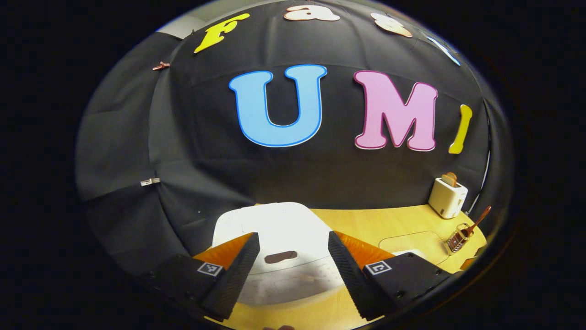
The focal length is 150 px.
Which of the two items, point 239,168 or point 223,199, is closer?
point 239,168

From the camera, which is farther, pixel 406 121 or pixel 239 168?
pixel 239 168

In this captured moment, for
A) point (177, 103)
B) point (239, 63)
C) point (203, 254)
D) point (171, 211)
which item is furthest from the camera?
point (171, 211)

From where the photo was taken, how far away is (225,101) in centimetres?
44.4

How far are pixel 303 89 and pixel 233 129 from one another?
0.298 m

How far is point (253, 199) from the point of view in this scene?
2.185ft

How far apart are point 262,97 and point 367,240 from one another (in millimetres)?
666

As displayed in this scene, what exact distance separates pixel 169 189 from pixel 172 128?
332mm

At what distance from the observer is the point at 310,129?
0.455 meters

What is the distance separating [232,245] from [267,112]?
451mm

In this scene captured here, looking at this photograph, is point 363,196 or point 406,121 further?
point 363,196

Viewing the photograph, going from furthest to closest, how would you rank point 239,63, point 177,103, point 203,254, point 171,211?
point 171,211
point 177,103
point 239,63
point 203,254

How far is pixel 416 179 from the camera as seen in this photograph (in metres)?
0.472

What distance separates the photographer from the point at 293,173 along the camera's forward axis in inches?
21.95

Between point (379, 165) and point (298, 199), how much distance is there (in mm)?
370

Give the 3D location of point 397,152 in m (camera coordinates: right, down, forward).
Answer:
(0.385, -0.070, 0.437)

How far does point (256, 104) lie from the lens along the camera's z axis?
438mm

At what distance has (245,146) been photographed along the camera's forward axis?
52.4cm

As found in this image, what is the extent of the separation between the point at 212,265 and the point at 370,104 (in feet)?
1.733

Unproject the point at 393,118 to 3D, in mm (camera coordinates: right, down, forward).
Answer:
(337, -194, 378)

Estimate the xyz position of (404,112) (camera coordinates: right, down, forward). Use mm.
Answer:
(380, -222, 354)

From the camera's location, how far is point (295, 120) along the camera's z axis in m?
0.450

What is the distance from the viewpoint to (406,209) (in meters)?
0.543
